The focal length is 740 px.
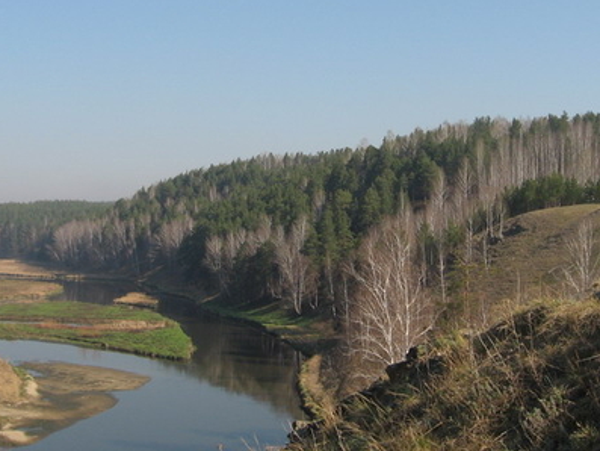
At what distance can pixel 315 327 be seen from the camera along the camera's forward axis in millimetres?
57050

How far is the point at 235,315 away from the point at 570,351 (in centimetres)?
6669

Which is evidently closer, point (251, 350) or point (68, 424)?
point (68, 424)

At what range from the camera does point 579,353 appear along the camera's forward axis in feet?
16.4

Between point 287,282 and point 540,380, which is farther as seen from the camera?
point 287,282

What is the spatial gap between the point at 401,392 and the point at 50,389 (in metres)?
37.9

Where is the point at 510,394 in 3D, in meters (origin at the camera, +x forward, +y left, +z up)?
(5.12, -1.42, -1.13)

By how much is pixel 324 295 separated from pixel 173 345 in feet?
48.3

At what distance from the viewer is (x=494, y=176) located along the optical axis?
259 ft

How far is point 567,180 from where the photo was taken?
6483 centimetres

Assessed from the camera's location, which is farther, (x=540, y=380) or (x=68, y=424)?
(x=68, y=424)

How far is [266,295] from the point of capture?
2855 inches

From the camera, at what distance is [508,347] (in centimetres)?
579

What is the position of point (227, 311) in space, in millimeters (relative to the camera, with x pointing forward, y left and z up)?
(74002, 7196, -8434)

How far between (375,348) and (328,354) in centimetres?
1698

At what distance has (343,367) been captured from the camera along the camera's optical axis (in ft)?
111

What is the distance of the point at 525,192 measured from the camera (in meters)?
62.1

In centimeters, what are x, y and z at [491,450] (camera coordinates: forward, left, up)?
(466, -117, -137)

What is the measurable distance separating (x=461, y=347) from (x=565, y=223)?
50967mm

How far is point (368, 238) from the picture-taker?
56364 mm

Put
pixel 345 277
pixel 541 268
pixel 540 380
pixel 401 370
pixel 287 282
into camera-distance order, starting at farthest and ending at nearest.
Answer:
pixel 287 282, pixel 345 277, pixel 541 268, pixel 401 370, pixel 540 380

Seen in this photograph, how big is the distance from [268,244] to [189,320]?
10384 millimetres

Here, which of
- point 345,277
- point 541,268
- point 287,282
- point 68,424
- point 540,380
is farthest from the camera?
point 287,282
